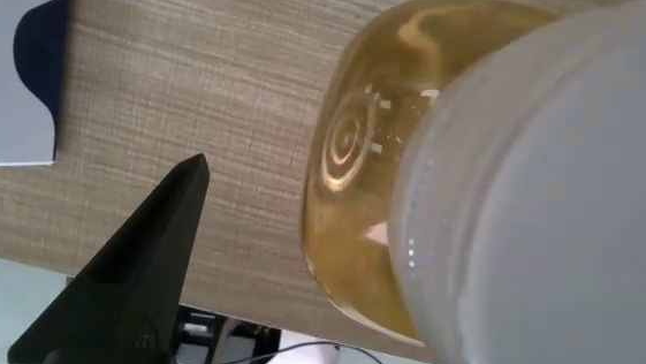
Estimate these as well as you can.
Depth comparison of pixel (21, 95) and pixel (128, 234): the farther is pixel (21, 95).
Pixel (564, 1) has a depth from the camera of 0.195 metres.
Looking through the camera, pixel (152, 6) is about 0.192 metres away.
The camera is separated from pixel (258, 121) by 0.201 metres.
Measured from the camera, pixel (80, 156) is 0.203 metres away.
Pixel (251, 247) sits 0.212 metres from the camera.
